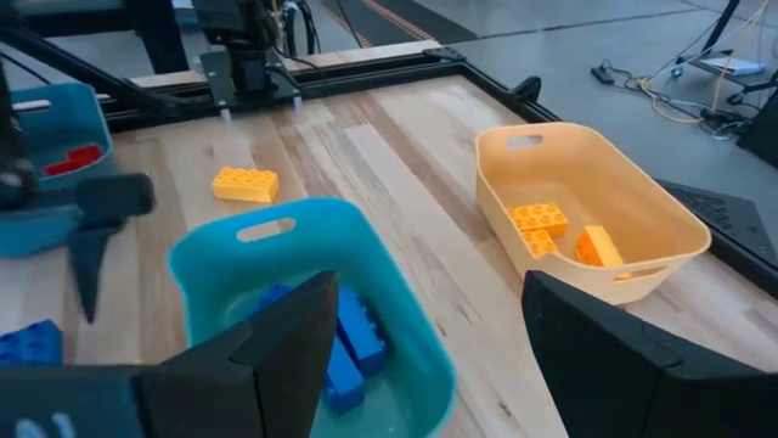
To push the yellow block at (543, 242) away from the yellow brick at (241, 184), should I put my hand on the left or right side of the yellow block at (543, 242), as seen from the camera? Answer in JSON.
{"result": "left"}

Viewing this image upside down (turned, not mirrored), which side of the yellow brick at (241, 184) is the blue block at (366, 347) on, right or left? Answer in JSON.
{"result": "left"}

If the screen darkens row by row starting at the bottom, which of the blue block at (366, 347) or the yellow block at (543, 242) goes dark first? Answer in JSON.
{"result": "the blue block"}

If the blue block at (366, 347) tows the yellow block at (543, 242) behind it, which way is the pair heading in the image, right or left? Answer in JSON.
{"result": "left"}

